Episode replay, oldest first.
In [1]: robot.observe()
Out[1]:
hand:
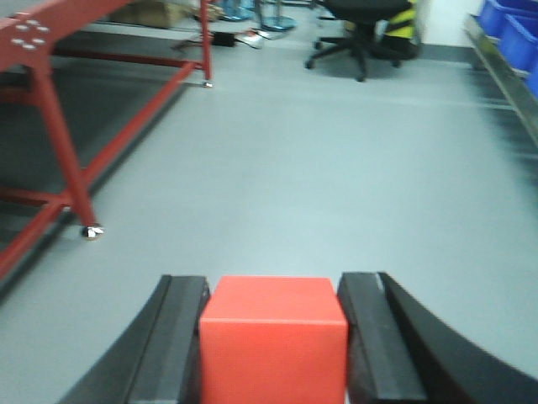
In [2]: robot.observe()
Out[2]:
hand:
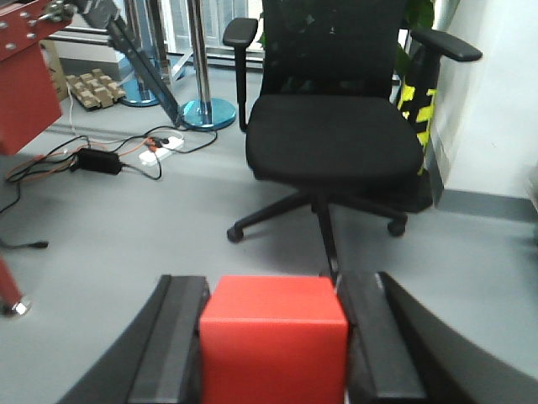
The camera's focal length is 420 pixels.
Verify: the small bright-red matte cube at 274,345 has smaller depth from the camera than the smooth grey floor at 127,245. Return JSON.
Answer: {"value": true}
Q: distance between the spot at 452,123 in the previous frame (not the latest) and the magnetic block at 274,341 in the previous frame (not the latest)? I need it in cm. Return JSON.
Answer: {"value_cm": 238}
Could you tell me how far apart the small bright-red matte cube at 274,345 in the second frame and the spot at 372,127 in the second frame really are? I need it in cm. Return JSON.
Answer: {"value_cm": 121}
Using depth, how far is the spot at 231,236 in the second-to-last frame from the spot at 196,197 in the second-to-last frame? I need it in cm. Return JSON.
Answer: {"value_cm": 28}
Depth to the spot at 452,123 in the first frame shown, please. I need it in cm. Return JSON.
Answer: {"value_cm": 223}
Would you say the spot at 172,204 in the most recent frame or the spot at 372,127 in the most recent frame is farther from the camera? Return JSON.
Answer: {"value": "spot at 172,204 in the most recent frame"}
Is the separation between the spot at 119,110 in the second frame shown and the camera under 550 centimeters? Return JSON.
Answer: {"value": true}
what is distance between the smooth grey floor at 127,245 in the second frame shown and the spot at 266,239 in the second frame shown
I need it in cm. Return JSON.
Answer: {"value_cm": 48}
